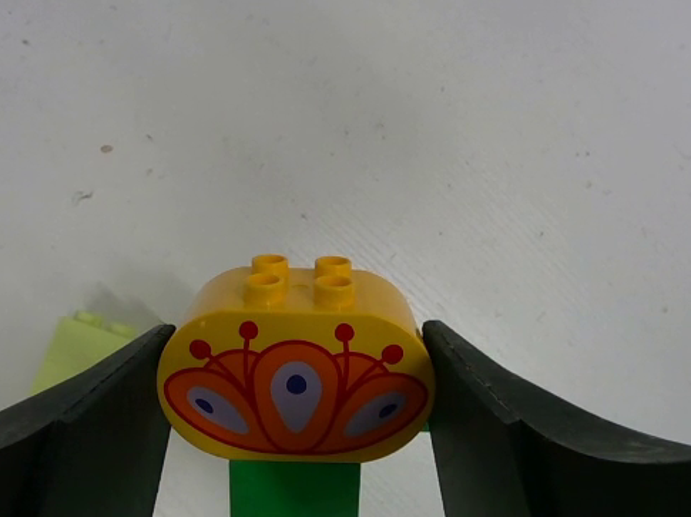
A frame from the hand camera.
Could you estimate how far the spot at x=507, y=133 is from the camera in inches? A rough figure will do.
13

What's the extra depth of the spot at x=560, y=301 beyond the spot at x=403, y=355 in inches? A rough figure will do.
8

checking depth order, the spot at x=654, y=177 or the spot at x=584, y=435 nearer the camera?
spot at x=584, y=435

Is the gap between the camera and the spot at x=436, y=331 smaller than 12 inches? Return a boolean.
true

